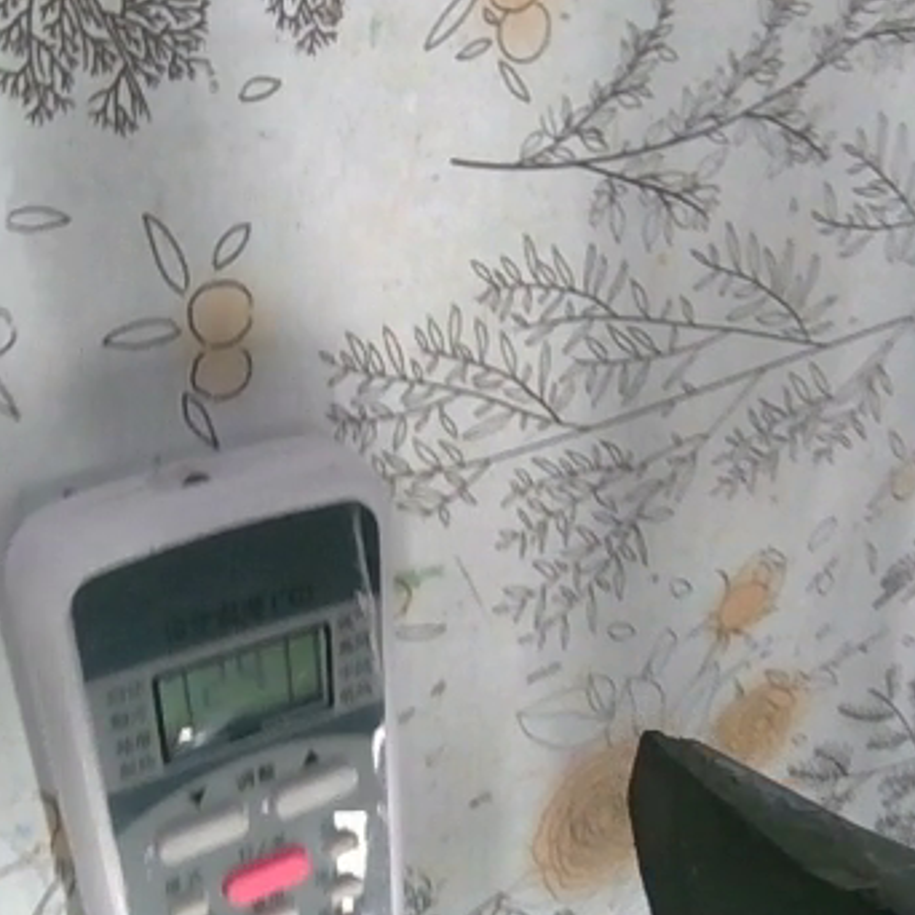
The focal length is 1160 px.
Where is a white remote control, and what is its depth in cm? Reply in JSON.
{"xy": [196, 579], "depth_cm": 15.2}
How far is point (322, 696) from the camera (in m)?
0.17
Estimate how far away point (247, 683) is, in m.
0.16
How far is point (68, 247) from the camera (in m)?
0.14
